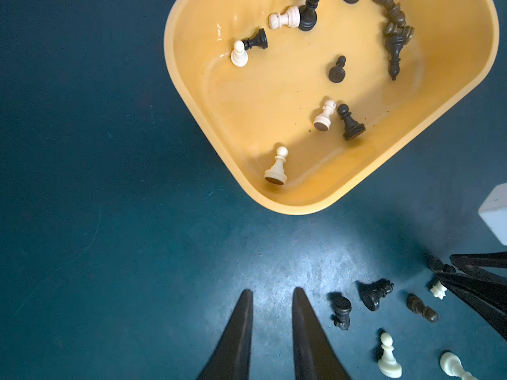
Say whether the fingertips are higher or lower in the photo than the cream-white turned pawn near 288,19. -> Lower
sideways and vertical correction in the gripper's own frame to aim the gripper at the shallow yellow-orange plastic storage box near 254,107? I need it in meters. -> Left: 0.017 m, up: 0.058 m
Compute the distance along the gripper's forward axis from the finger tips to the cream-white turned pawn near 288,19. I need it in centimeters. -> 18.0 cm
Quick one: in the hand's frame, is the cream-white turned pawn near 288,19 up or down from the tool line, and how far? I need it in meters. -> Up: 0.128 m
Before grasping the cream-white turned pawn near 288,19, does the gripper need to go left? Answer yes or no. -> No
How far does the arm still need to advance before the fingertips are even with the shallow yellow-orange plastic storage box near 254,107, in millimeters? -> 149 mm
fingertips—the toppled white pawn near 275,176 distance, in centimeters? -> 11.3 cm
